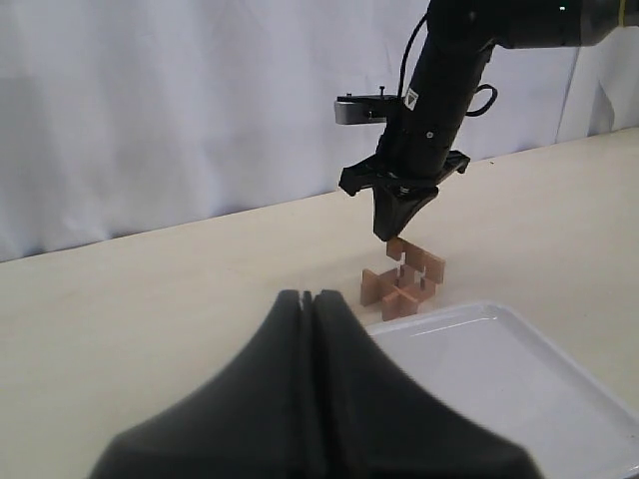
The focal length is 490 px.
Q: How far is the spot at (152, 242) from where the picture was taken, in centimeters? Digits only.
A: 60.7
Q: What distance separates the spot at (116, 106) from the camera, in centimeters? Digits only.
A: 57.4
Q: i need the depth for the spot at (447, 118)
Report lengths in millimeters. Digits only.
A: 375
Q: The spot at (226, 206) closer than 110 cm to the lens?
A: yes
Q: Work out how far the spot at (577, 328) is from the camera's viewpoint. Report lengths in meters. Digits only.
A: 0.422
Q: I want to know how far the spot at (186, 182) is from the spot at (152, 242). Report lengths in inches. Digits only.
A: 3.6
